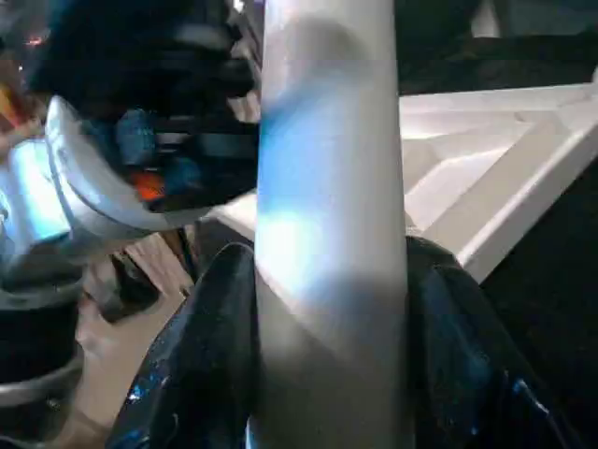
- the leg @ x=329, y=188 to point x=205, y=353 straight line (m): 0.044
- depth of the leg @ x=329, y=188 (m): 0.084
- point x=283, y=253 distance to camera (m): 0.085
- point x=374, y=429 camera depth (m): 0.078
- camera range to point x=205, y=353 (m): 0.061
- Euclidean distance point x=300, y=366 to point x=374, y=429 (m): 0.021
